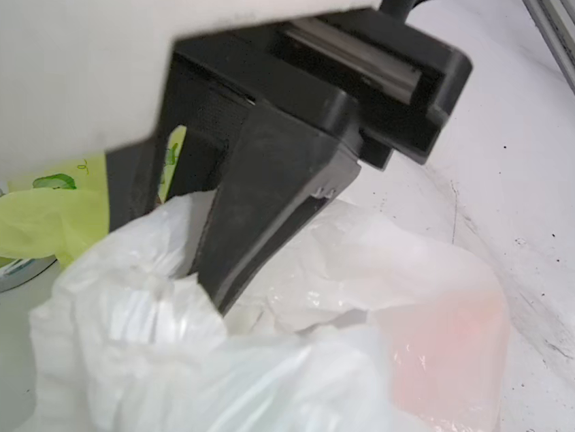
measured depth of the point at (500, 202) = 39 centimetres
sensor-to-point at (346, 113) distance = 9 centimetres
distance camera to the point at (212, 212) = 10 centimetres
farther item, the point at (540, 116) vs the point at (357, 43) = The point at (540, 116)
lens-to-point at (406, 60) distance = 9 centimetres
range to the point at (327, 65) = 10 centimetres
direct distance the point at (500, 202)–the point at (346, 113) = 34 centimetres
